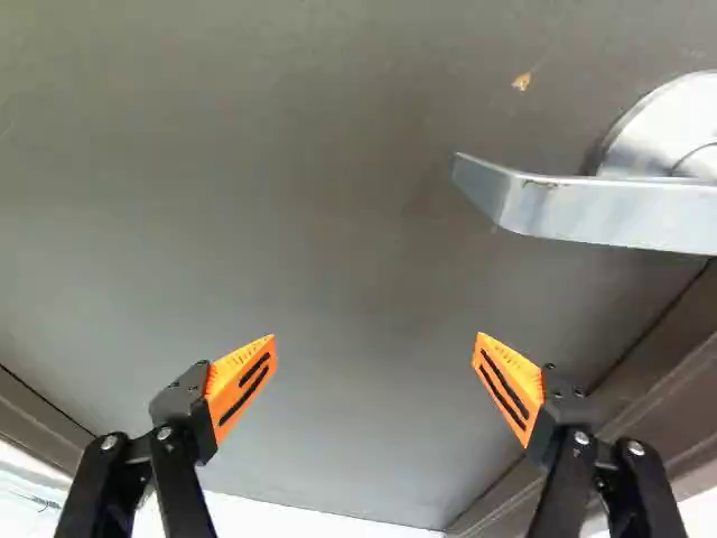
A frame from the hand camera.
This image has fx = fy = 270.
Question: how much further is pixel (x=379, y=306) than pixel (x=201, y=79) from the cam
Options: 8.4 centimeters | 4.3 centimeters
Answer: 8.4 centimeters

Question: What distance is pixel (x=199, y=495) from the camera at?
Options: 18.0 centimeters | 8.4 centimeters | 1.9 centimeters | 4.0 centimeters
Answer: 8.4 centimeters

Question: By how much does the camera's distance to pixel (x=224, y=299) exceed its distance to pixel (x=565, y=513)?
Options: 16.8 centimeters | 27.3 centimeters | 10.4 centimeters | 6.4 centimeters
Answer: 16.8 centimeters

